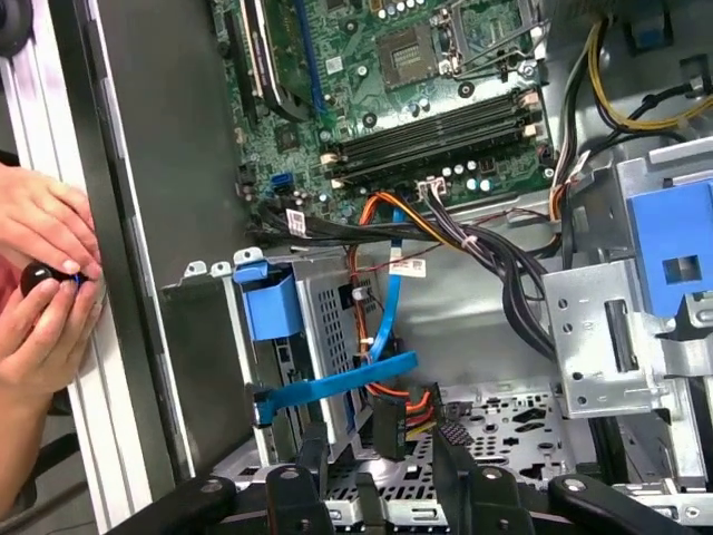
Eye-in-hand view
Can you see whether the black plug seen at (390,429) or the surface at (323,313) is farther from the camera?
the surface at (323,313)
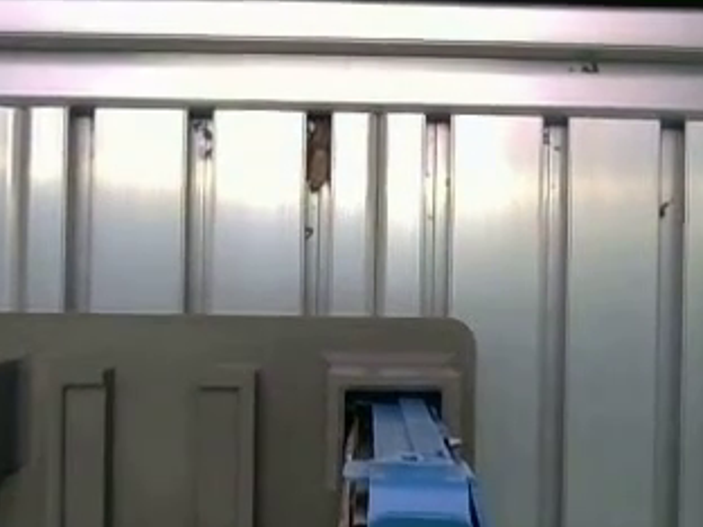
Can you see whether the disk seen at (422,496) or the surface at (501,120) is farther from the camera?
the surface at (501,120)
